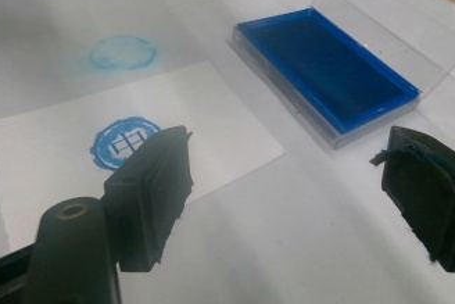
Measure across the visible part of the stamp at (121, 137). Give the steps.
Actual size ~ 4.0 cm
Edges: (94, 162), (144, 118)
Apparent size = sqrt((144 - 94)**2 + (162 - 118)**2) = 67 px
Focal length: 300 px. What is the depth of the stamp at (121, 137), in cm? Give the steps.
Distance = focal length * actual size / apparent size = 300 * 4.0 / 67 = 17.9 cm
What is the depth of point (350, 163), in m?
0.193
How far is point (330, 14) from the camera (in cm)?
31.7
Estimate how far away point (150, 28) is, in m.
0.259
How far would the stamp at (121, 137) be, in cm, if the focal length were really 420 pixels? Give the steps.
Distance = focal length * actual size / apparent size = 420 * 4.0 / 67 = 25.1 cm
